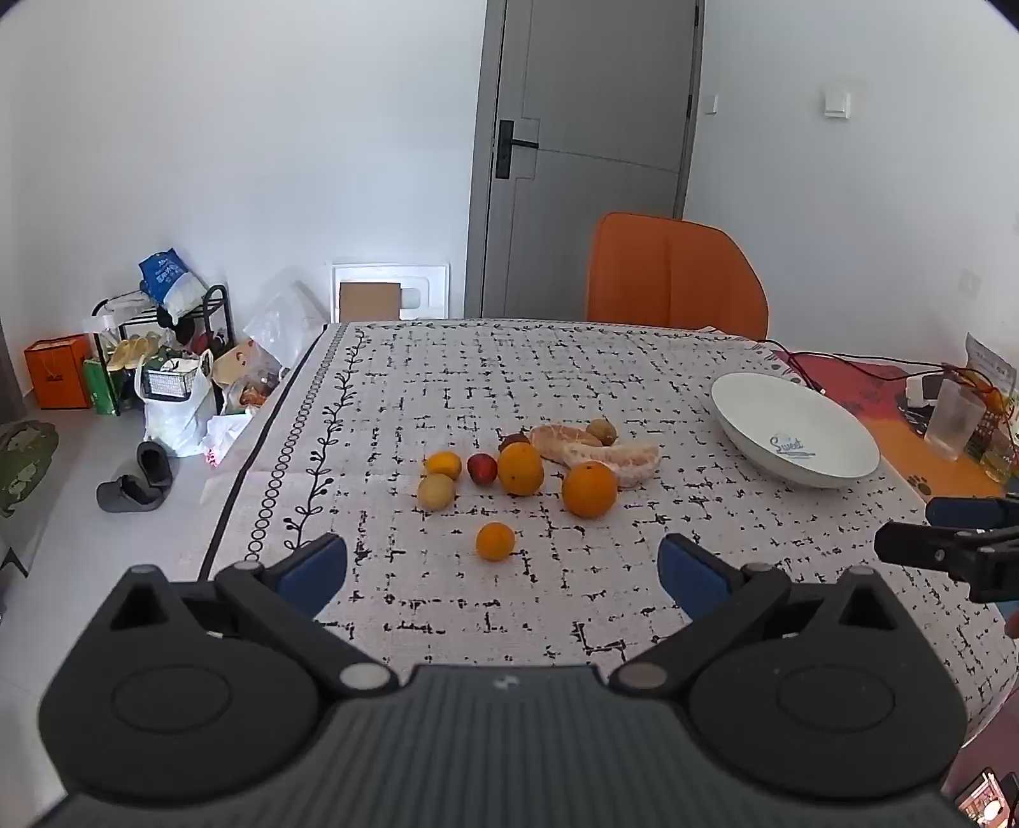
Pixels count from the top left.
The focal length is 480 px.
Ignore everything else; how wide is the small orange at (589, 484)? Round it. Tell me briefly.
Maybe 4 centimeters.
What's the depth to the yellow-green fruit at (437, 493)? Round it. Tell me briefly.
Depth: 33 centimeters.
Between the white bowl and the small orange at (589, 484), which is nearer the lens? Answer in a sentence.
The small orange is the nearer one.
